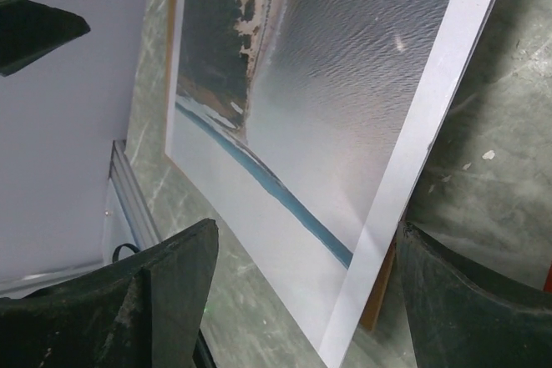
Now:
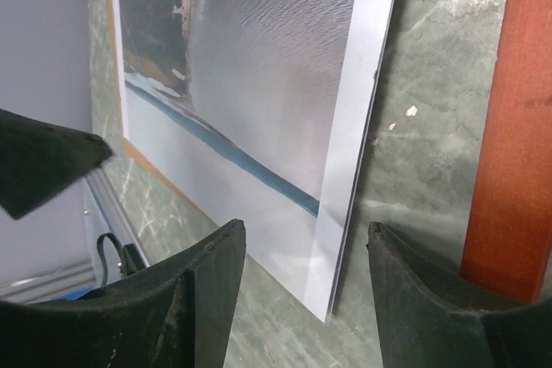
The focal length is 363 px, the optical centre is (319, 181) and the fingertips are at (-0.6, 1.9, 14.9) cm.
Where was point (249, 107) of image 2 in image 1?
[303, 150]
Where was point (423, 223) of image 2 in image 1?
[490, 259]
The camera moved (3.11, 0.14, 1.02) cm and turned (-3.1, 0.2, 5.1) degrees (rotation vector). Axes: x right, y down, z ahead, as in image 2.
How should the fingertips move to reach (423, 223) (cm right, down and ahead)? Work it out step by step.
In image 1: (490, 259)
Lens distortion: small
Without the rotation = (490, 259) rotated by (3.1, -0.2, -5.1) degrees = (492, 223)
Parallax in x = 492 - 423 = 69 px
Pixels from centre = 492 - 319 = 173 px
Depth = (focal length * move right - pixels from centre * move ahead) / parallax = (363 * 3.11 - 173 * 1.02) / 69 = (1128.93 - 176.46) / 69 = 952.47 / 69 = 13.8 cm
Right of the camera = (x - centre x) * depth / focal length = (423 - 319) * 13.8 / 363 = 4.0 cm
Down from the camera = (y - centre y) * depth / focal length = (223 - 181) * 13.8 / 363 = 1.6 cm
From the fingertips = (right, down, depth) - fingertips = (4.0, 1.6, 13.8) - (-0.6, 1.9, 14.9) = (4.6, -0.3, -1.1) cm
Between the fingers? maybe
